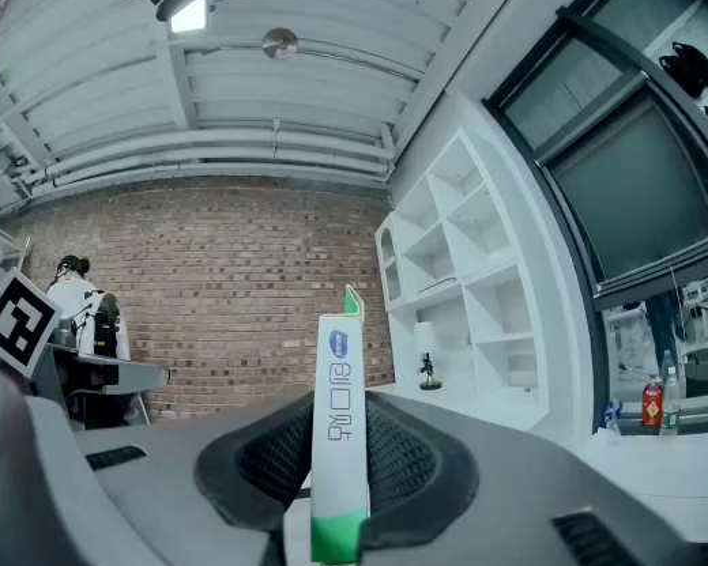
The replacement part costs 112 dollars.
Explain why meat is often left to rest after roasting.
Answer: Resting lets the juices settle back through the meat, so less runs out when it is carved.
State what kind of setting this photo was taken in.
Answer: It is an indoor room with a brick wall and a white ceiling with exposed pipes.
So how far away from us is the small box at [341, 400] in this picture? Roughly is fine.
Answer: 0.1 m.
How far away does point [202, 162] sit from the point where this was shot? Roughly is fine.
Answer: 1.4 m.
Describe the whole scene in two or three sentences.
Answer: A gripper with dark, textured fingers holds a slim white and green box upright in the foreground. Behind it are a brick wall, white built-in shelves with a small lamp, and a dark-framed window with bottles near it. On the left, a person with dark hair tied up is facing away, near a black and white square marker.
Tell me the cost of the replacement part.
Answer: 112 dollars
